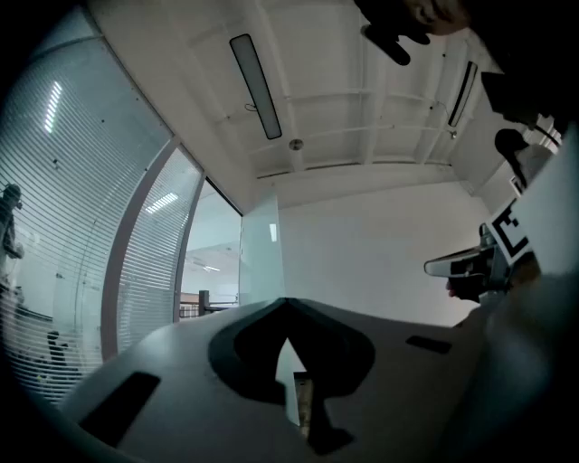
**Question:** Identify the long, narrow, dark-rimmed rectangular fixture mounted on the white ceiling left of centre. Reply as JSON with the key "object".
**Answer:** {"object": "ceiling light"}

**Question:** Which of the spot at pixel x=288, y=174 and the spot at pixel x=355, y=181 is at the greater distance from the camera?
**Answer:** spot at pixel x=288, y=174

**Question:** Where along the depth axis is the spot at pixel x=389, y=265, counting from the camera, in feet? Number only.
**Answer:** 5.2

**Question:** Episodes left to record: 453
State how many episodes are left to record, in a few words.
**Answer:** 453 episodes

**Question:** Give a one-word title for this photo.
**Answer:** Workspace

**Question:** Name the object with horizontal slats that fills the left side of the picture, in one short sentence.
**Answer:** It is a set of window blinds behind glass.

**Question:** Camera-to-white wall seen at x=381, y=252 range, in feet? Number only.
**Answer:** 5.6

